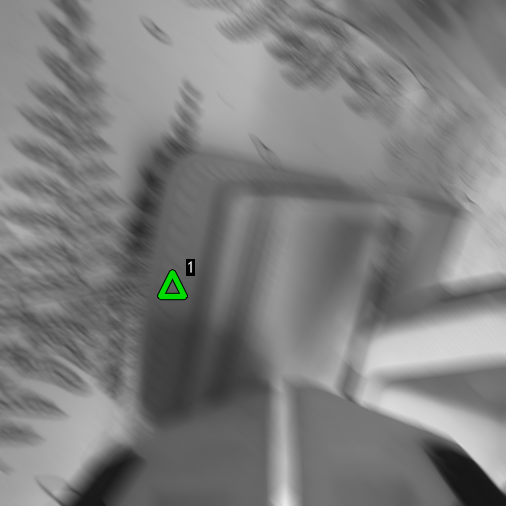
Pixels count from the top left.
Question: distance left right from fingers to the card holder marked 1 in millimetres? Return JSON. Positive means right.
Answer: {"right_mm": -20}

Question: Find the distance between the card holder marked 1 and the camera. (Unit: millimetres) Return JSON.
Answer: {"answer_mm": 72}

